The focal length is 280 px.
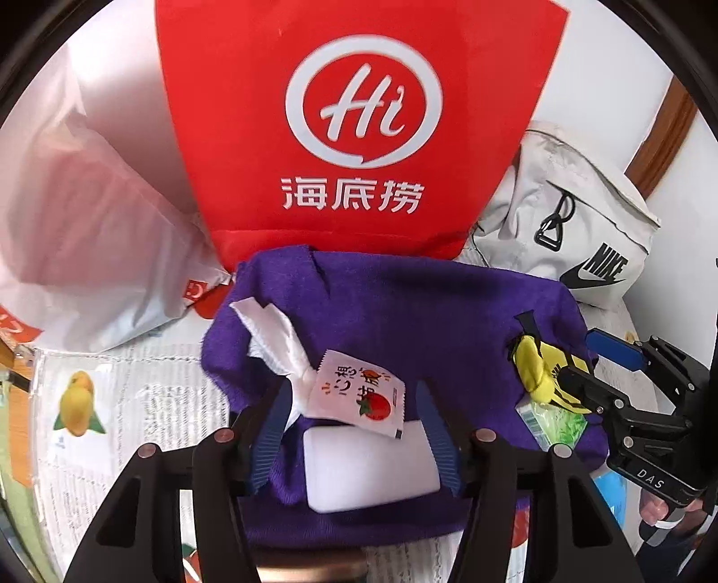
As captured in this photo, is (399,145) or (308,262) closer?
(399,145)

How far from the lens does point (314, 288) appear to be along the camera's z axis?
213 mm

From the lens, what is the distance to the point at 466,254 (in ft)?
0.972

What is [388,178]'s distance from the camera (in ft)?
0.537

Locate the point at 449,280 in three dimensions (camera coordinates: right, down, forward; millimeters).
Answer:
(86, -29, 238)

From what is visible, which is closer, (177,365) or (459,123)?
(459,123)

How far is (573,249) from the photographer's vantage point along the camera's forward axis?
0.725 feet

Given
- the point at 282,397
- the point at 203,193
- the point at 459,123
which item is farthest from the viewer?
the point at 203,193

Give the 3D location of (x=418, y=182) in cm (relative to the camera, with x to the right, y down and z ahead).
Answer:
(4.3, -8.7, 16.8)

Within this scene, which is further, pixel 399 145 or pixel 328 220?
pixel 328 220

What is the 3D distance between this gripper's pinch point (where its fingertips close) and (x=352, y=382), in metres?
0.052

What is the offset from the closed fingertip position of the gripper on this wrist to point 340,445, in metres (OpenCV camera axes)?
(-0.008, 0.040, 0.011)

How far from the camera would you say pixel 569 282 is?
9.78 inches

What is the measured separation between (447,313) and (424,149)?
0.486 ft

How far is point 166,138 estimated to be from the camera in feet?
0.506

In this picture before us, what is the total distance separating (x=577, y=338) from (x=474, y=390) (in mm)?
142

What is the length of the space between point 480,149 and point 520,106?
4.4 cm

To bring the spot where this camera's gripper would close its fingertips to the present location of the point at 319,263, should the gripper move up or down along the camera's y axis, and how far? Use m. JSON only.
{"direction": "up", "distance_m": 0.073}

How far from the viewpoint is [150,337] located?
0.195 m

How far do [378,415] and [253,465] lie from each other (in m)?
0.106

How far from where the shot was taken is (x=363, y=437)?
0.486 ft

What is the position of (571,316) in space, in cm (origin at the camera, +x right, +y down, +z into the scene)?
(24.0, 0.5, 23.5)

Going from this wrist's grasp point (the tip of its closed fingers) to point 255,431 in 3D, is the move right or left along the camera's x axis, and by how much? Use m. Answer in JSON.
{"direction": "left", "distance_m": 0.031}

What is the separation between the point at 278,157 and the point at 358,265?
10.7cm

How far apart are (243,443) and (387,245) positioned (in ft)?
0.616

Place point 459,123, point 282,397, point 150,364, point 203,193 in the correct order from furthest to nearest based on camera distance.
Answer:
1. point 150,364
2. point 203,193
3. point 459,123
4. point 282,397

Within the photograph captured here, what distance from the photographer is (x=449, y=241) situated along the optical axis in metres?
0.228
